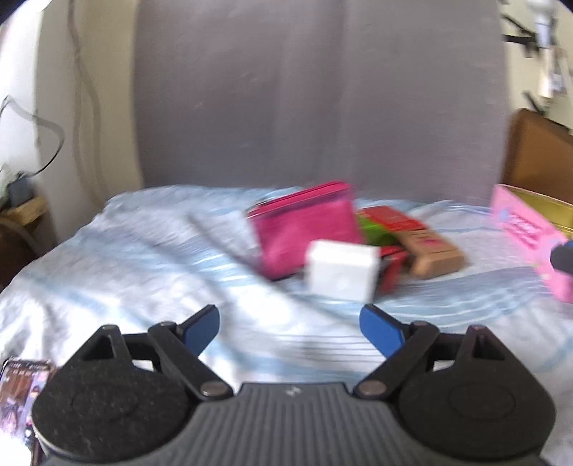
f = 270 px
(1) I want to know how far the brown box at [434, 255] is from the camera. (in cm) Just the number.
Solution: 23.8
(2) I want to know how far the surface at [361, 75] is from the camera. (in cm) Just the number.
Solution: 36.0
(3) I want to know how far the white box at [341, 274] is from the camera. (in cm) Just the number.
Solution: 20.0
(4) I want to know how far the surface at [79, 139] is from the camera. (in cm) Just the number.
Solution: 39.0
